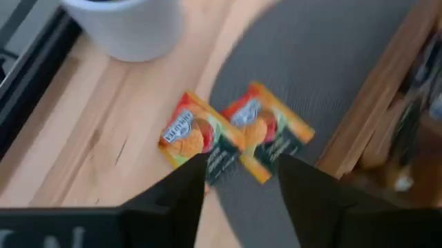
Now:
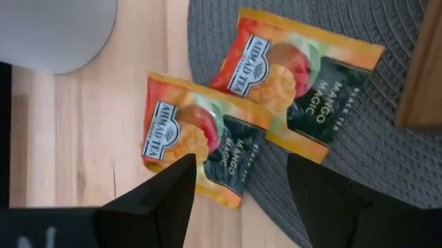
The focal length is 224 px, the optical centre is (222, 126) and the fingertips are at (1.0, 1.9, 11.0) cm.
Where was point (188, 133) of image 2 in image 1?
[194, 135]
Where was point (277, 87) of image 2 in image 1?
[256, 131]
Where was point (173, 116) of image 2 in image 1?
[190, 121]
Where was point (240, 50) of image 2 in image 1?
[244, 102]
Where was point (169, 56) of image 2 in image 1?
[199, 83]
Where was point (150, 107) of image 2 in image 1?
[179, 110]
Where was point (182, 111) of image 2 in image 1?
[195, 120]
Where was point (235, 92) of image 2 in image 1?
[233, 123]
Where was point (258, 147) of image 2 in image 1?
[233, 160]
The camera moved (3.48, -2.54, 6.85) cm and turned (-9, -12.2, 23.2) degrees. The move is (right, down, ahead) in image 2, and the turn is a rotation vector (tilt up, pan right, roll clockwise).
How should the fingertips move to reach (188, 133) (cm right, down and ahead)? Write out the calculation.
In image 1: (194, 135)
Lens distortion: small
With the camera's turn undone = (194, 135) rotated by (9, 12.2, -23.2) degrees = (239, 101)
Disparity in x = 239 - 188 = 51 px
Pixels from centre = 239 - 222 = 17 px
Depth = (focal length · move right - pixels from centre · move ahead) / disparity = (224 · 3.48 - 17 · 6.85) / 51 = (779.52 - 116.45) / 51 = 663.07 / 51 = 13.0 cm
Right of the camera = (x - centre x) · depth / focal length = (188 - 222) · 13.0 / 224 = -2.0 cm
Down from the camera = (y - centre y) · depth / focal length = (133 - 126) · 13.0 / 224 = 0.4 cm
Offset = (right, down, depth) - fingertips = (-2.0, 0.4, 13.0) - (1.0, 1.9, 11.0) = (-3.0, -1.5, 2.0) cm
Between the fingers? no
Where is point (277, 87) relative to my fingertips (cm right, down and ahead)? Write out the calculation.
In image 1: (256, 131)
Lens distortion: small
With the camera's turn undone = (256, 131) rotated by (9, 12.2, -23.2) degrees = (299, 71)
Disparity in x = 299 - 277 = 22 px
Pixels from centre = 299 - 222 = 77 px
Depth = (focal length · move right - pixels from centre · move ahead) / disparity = (224 · 3.48 - 77 · 6.85) / 22 = (779.52 - 527.45) / 22 = 252.07 / 22 = 11.5 cm
Right of the camera = (x - centre x) · depth / focal length = (277 - 222) · 11.5 / 224 = 2.8 cm
Down from the camera = (y - centre y) · depth / focal length = (87 - 126) · 11.5 / 224 = -2.0 cm
Offset = (right, down, depth) - fingertips = (2.8, -2.0, 11.5) - (1.0, 1.9, 11.0) = (1.8, -3.9, 0.5) cm
Between the fingers? no
